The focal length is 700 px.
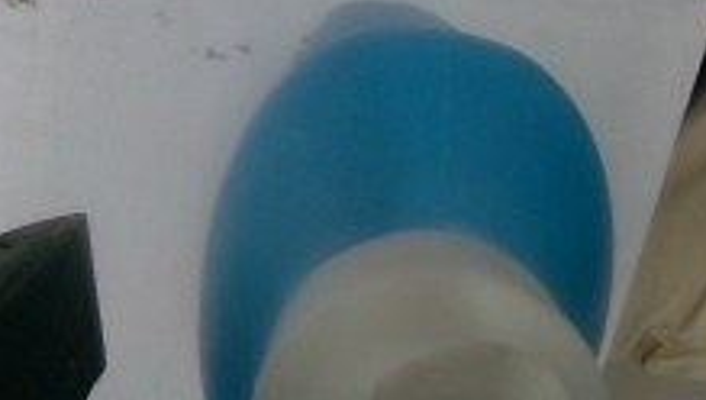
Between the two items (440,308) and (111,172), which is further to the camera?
(111,172)

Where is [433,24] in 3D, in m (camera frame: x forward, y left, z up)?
(0.235, -0.027, 0.059)

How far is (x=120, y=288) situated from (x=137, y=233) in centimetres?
2.3

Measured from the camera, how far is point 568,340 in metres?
0.06

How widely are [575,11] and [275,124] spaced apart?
18.3 cm

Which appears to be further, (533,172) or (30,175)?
(30,175)

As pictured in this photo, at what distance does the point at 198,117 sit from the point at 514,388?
0.679 ft

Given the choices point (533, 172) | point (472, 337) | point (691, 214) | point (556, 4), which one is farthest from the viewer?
point (691, 214)

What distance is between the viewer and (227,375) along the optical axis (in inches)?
3.35

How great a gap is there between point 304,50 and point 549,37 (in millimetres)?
84

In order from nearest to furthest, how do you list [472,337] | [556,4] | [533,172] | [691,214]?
[472,337] < [533,172] < [556,4] < [691,214]

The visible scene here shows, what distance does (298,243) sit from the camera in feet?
0.25

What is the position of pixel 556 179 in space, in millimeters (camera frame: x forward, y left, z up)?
(82, -24, 2)

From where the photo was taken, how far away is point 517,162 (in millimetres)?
79

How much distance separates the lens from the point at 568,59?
242mm

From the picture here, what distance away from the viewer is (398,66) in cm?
8.3

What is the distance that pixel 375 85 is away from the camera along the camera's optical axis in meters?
0.08

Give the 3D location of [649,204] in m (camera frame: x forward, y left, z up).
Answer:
(0.253, -0.107, -0.002)

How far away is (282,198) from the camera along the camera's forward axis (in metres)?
0.08

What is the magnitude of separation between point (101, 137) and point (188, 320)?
0.07m

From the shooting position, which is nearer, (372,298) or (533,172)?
(372,298)

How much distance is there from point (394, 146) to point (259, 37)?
0.565 feet

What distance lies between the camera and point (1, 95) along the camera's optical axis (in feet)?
0.79
